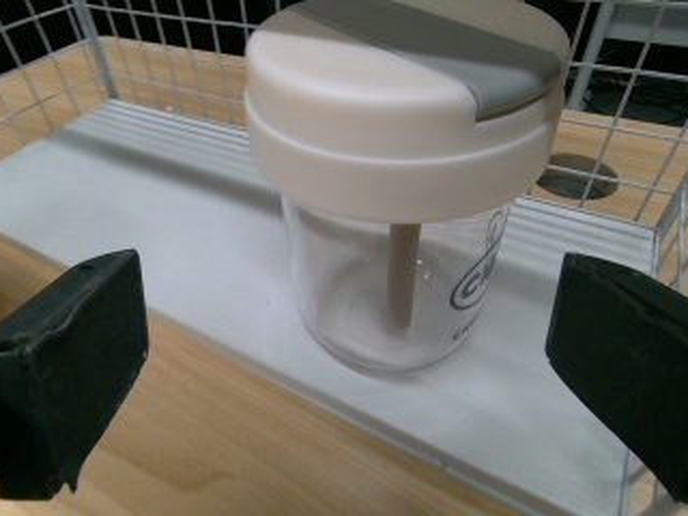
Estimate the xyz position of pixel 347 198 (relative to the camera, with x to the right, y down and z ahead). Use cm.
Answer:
(0.1, -1.4, 10.8)

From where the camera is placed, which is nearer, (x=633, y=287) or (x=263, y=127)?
(x=633, y=287)

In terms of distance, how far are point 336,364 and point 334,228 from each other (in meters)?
0.07

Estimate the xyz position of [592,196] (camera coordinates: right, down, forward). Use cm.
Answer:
(14.3, -3.5, 28.0)

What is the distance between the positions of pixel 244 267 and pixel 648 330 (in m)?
0.18

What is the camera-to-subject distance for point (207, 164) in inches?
11.51

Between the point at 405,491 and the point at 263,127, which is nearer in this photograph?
the point at 263,127

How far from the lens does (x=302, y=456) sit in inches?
6.86

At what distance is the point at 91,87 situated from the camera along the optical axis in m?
0.43

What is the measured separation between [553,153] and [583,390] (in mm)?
256

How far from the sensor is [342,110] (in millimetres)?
98

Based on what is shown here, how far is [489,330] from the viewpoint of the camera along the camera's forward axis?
194 millimetres

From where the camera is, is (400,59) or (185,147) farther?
(185,147)

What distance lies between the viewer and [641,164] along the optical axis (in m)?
0.30

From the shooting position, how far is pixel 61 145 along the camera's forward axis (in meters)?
0.32

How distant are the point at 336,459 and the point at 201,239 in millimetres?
130

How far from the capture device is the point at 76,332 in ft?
0.22

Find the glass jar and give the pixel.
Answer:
(396,291)
